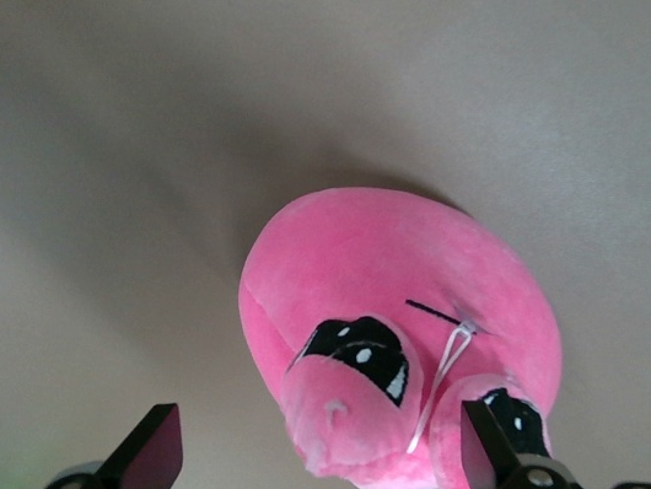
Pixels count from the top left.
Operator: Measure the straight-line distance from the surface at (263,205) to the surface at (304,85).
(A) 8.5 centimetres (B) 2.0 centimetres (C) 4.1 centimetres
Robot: A
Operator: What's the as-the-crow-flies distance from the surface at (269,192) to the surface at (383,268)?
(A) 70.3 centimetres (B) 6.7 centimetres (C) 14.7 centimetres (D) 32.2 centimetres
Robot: C
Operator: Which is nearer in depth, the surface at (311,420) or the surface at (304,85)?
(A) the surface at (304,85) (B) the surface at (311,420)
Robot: B
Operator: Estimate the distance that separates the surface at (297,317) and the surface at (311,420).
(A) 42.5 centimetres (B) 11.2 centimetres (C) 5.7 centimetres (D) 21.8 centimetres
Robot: C
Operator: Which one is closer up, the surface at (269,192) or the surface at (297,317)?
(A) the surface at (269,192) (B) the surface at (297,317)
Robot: B
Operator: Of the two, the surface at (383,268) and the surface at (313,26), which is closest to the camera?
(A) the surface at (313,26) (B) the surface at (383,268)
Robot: B
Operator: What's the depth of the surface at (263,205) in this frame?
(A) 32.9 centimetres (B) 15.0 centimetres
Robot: A
